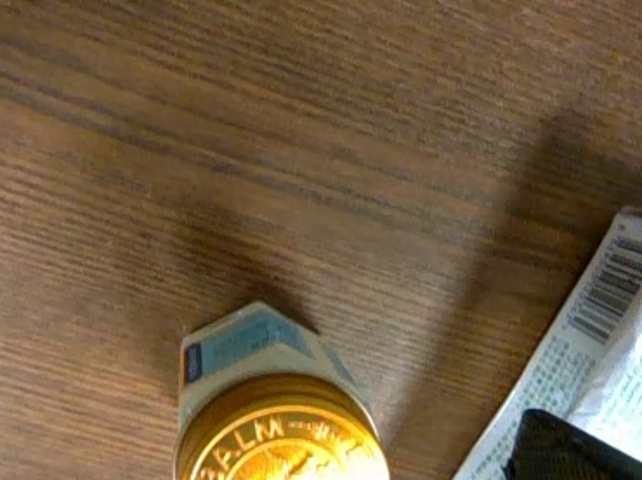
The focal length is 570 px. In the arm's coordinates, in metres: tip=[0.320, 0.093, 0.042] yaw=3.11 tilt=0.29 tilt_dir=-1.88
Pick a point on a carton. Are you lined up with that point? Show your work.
Carton: at (634, 399)
Where the gripper would land: (238, 437)
Error right in the picture ~ 0.092 m
Error up in the picture ~ -0.006 m, ignoring height (the point only appears above the landing spot because of the viewpoint)
Picture right, in the arm's axes = (cos(yaw), sin(yaw)) = (cos(3.11), sin(3.11)) = (-1.000, 0.032)
Picture up, in the arm's axes = (-sin(yaw), cos(yaw)) = (-0.032, -1.000)
Move = error right * picture right + error up * picture up = 0.092 * (-1.000, 0.032) + (-0.006) * (-0.032, -1.000) = (-0.092, 0.009) m
Goal = tip + move = (0.320, 0.093) + (-0.092, 0.009) = (0.228, 0.102) m
Length of the move = sqrt((-0.092)**2 + 0.009**2) = 0.092 m
Lined up (within 0.02 m)? 0.092 >= 0.02, so no
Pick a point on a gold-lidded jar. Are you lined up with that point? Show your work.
Gold-lidded jar: at (283, 468)
Where the gripper would land: (238, 437)
Error right in the picture ~ 0.008 m
Error up in the picture ~ -0.006 m
Picture right, in the arm's axes = (cos(yaw), sin(yaw)) = (cos(3.11), sin(3.11)) = (-1.000, 0.032)
Picture up, in the arm's axes = (-sin(yaw), cos(yaw)) = (-0.032, -1.000)
Move = error right * picture right + error up * picture up = 0.008 * (-1.000, 0.032) + (-0.006) * (-0.032, -1.000) = (-0.008, 0.006) m
Goal = tip + move = (0.320, 0.093) + (-0.008, 0.006) = (0.312, 0.099) m
Length of the move = sqrt((-0.008)**2 + 0.006**2) = 0.010 m
Lined up (within 0.02 m)? 0.010 < 0.02, so yes
